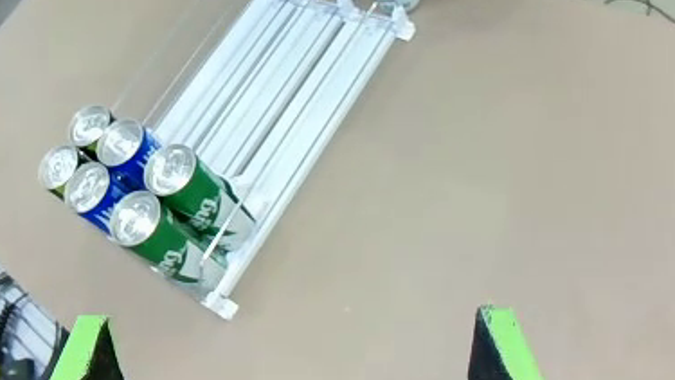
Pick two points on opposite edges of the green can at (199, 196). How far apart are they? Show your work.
Physical span ≈ 5.1 cm
Opposite edges: (180, 218), (218, 177)
Span in pixels = √((218 - 180)² + (218 - 177)²) = 56 px
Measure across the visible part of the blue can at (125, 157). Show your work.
Physical span ≈ 5.3 cm
Opposite edges: (113, 173), (149, 130)
Span in pixels = √((149 - 113)² + (173 - 130)²) = 56 px
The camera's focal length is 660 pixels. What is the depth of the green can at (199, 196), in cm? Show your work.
Distance from the camera = focal length × physical span / span in pixels = 660 × 5.1 / 56 = 60.1 cm
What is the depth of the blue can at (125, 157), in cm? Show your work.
Distance from the camera = focal length × physical span / span in pixels = 660 × 5.3 / 56 = 62.5 cm
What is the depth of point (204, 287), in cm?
62.5
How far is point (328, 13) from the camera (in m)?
0.789
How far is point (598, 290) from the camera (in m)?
0.516
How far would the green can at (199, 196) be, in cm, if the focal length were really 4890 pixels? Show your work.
Distance from the camera = focal length × physical span / span in pixels = 4890 × 5.1 / 56 = 445.3 cm
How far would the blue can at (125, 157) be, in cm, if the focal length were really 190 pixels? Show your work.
Distance from the camera = focal length × physical span / span in pixels = 190 × 5.3 / 56 = 18.0 cm
